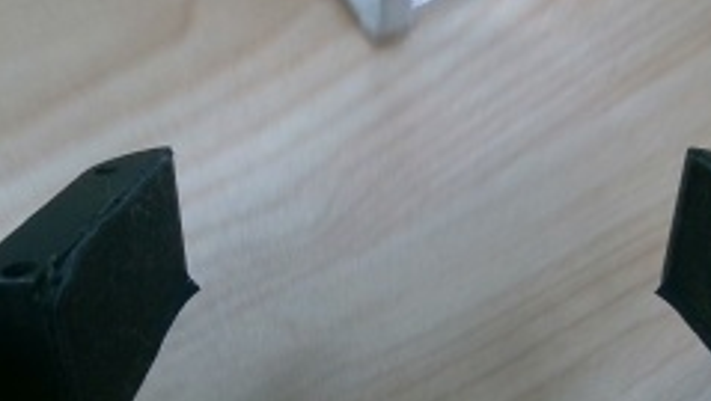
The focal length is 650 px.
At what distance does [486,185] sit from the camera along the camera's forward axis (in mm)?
142

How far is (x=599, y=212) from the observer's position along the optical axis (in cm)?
13.8

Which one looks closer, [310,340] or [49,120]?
[310,340]

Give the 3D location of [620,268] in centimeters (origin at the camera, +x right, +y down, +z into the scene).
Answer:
(5.6, 1.4, 13.2)

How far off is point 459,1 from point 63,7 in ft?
0.330

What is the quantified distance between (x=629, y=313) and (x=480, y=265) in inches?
1.24

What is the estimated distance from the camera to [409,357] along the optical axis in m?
0.124

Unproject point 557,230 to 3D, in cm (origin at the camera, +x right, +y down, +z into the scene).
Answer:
(4.4, 0.6, 13.6)

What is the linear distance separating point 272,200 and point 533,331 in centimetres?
6.1

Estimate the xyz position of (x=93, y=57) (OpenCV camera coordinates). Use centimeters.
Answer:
(-6.3, -3.4, 15.9)

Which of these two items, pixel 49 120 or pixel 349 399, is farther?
pixel 49 120

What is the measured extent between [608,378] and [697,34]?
0.315 ft

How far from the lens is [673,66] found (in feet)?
0.516

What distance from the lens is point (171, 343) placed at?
4.93 inches

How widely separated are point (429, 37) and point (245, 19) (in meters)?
0.047

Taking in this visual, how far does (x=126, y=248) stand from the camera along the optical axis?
73 millimetres

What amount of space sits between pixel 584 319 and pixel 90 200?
0.316 feet

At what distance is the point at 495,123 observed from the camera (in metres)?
0.149

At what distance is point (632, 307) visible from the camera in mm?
128

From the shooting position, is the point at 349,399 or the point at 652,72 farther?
the point at 652,72

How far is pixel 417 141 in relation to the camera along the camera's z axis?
147mm
